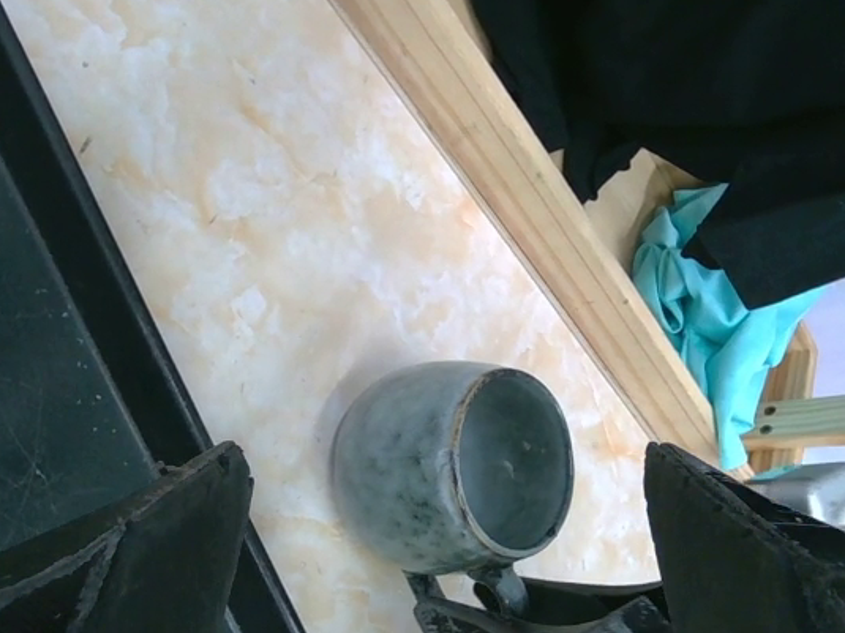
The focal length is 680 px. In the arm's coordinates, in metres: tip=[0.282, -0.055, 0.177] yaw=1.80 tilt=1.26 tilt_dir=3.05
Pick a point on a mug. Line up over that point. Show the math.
Mug: at (450, 445)
Going straight down, the gripper lands at: (145, 498)
Gap right in the picture ≈ 0.080 m
Gap up in the picture ≈ 0.020 m
Picture right, in the arm's axes = (cos(yaw), sin(yaw)) = (cos(1.80), sin(1.80)) = (-0.227, 0.974)
Picture up, in the arm's axes = (-sin(yaw), cos(yaw)) = (-0.974, -0.227)
Move = gap right × picture right + gap up × picture up = 0.080 × (-0.227, 0.974) + 0.020 × (-0.974, -0.227) = (-0.038, 0.073) m
Goal = tip + move = (0.282, -0.055) + (-0.038, 0.073) = (0.244, 0.018) m
Distance to move = √((-0.038)² + 0.073²) = 0.082 m
Lined up to begin with (within 0.02 m)? 0.082 ≥ 0.02, so no
